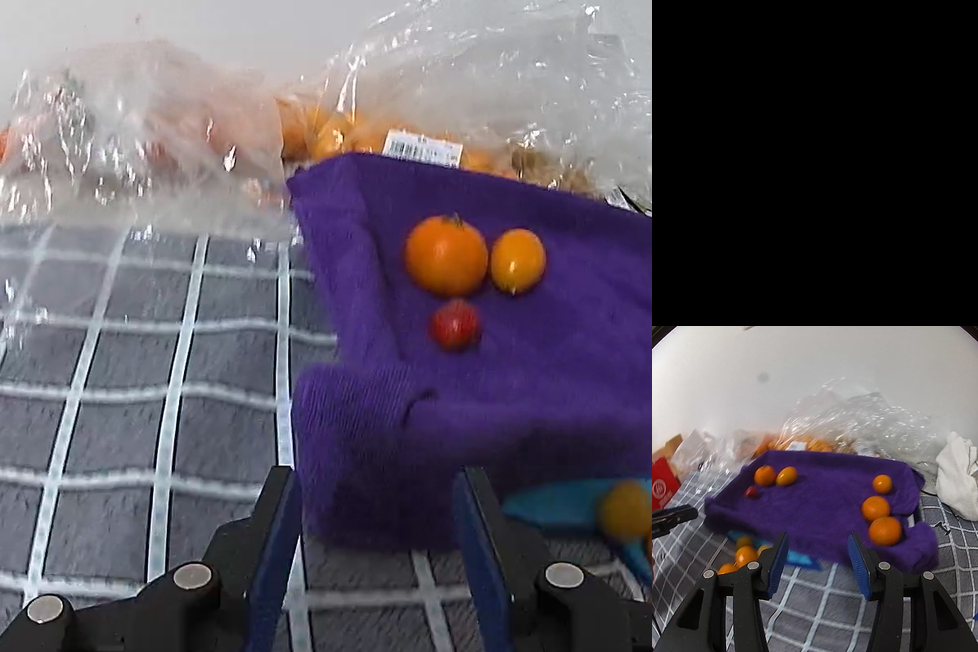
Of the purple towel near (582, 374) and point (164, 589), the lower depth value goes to point (164, 589).
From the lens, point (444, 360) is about 8.6 in away.
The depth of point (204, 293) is 9.1 in.
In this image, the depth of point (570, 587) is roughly 2.6 in.
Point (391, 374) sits 6.0 in from the camera.
